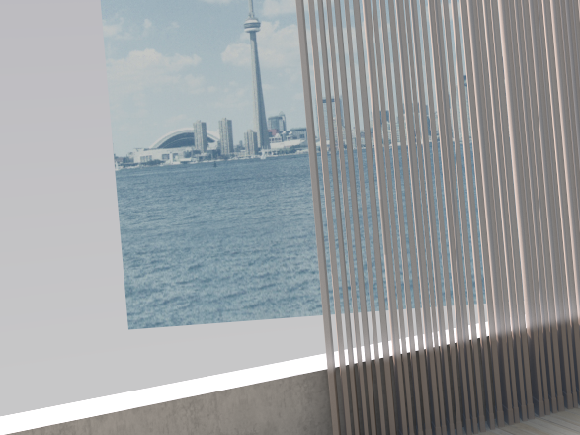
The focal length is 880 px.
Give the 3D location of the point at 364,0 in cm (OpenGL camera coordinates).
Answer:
(22, 63, -251)

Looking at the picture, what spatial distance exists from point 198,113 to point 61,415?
3082 centimetres

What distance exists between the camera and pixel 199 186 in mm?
32931

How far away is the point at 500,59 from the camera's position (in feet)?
8.75

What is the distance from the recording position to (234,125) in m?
32.6

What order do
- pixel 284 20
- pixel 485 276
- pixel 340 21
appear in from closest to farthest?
pixel 340 21 < pixel 485 276 < pixel 284 20

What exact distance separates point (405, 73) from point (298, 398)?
3.23 feet

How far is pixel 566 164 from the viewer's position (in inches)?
111

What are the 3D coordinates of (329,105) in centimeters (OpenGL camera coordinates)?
(11, 32, -245)

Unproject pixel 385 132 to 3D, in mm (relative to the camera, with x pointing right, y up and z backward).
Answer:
(278, 245, -2518)

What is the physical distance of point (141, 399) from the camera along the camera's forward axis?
7.93 feet

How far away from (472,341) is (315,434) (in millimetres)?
548

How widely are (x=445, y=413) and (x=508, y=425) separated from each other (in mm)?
198

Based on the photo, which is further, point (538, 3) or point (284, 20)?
point (284, 20)

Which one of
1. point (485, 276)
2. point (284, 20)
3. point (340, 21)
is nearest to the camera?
point (340, 21)

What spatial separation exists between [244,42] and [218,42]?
3.17ft

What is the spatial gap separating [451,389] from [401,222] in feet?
1.85

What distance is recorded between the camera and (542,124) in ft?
9.01

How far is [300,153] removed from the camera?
32.3 m

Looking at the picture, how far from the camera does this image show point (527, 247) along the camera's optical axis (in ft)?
8.91

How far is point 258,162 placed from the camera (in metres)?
32.6

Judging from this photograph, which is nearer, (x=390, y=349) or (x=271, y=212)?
(x=390, y=349)

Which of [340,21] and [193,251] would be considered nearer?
[340,21]
